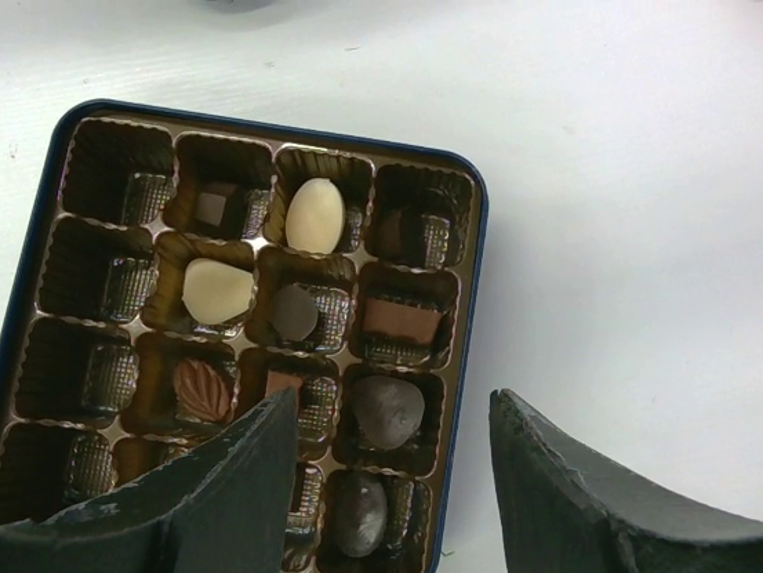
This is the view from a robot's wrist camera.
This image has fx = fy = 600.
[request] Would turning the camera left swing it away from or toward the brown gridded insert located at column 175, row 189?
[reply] toward
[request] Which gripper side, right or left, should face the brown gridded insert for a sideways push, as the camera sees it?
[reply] left
